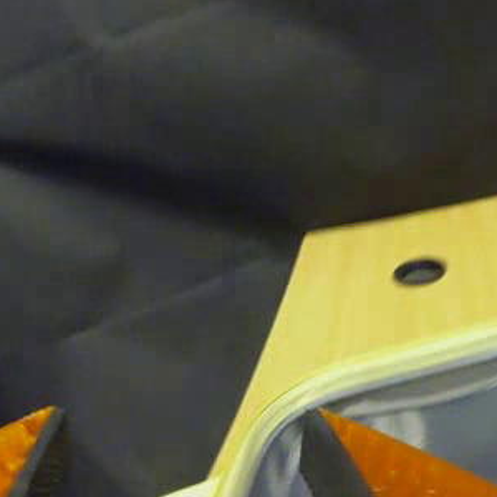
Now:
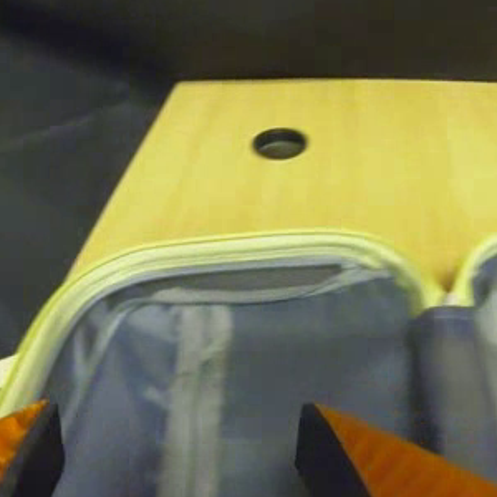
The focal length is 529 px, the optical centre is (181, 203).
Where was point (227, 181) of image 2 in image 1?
[379, 313]
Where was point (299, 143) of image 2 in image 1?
[437, 268]
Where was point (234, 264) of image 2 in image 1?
[416, 371]
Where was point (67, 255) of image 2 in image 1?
[208, 418]
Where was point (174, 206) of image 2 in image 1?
[332, 343]
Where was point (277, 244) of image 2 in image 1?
[455, 345]
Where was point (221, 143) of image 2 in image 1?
[362, 282]
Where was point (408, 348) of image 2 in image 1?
out of view
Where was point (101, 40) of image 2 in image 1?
[230, 196]
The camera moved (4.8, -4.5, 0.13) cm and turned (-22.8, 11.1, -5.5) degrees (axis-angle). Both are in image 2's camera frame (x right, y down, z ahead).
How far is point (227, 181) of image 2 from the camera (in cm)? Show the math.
Same point in image 1: (379, 313)
Lens distortion: too large to triangulate
Estimated depth ~ 53.9 cm
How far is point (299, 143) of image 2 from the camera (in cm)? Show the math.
Same point in image 1: (437, 268)
Lens distortion: too large to triangulate
Estimated depth ~ 57.0 cm
